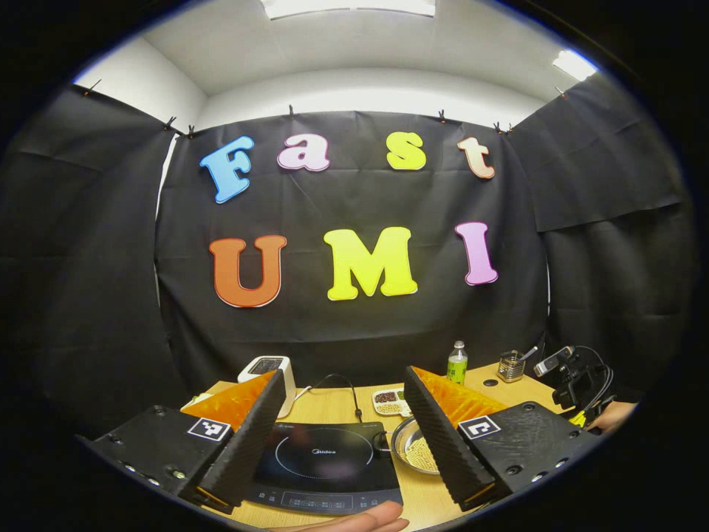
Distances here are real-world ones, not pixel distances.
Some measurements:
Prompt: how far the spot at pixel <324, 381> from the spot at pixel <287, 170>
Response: approx. 995 millimetres

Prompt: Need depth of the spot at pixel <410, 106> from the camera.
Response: approx. 1095 millimetres

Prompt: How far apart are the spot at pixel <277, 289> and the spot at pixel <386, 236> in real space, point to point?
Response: approx. 483 millimetres

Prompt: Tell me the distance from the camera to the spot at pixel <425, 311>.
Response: approx. 885 millimetres

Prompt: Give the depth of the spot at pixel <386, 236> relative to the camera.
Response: approx. 924 millimetres

